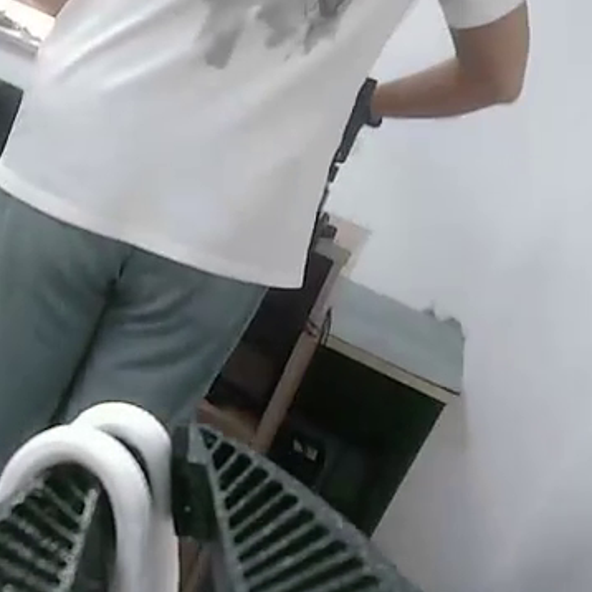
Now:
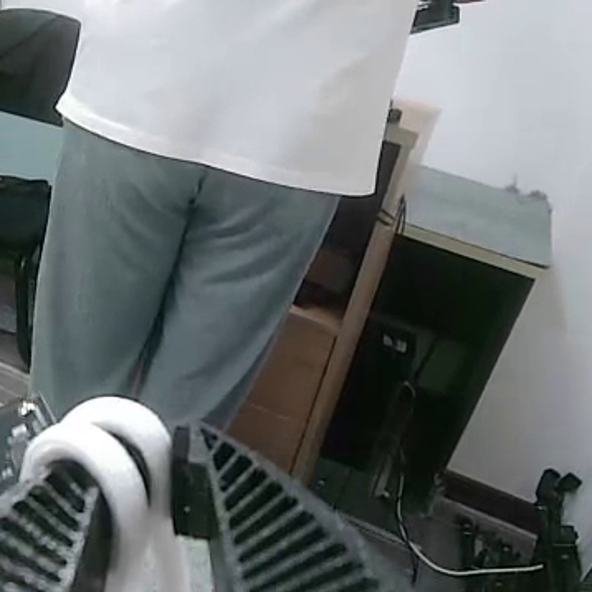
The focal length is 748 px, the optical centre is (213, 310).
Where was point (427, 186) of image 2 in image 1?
[353, 301]
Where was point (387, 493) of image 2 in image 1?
out of view
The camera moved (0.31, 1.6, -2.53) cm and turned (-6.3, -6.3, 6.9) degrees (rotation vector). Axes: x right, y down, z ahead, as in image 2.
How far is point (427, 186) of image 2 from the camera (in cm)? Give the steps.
In image 1: (353, 301)
Lens distortion: small
Corrected for the turn = (353, 301) rotated by (6.3, 6.3, -6.9) degrees = (435, 195)
Disparity in y = 195 − 186 = 9 px, too small to triangulate
Depth ≈ 151.5 cm
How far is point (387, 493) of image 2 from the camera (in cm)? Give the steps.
In image 1: out of view, so can't triangulate
Depth ≈ 160.5 cm
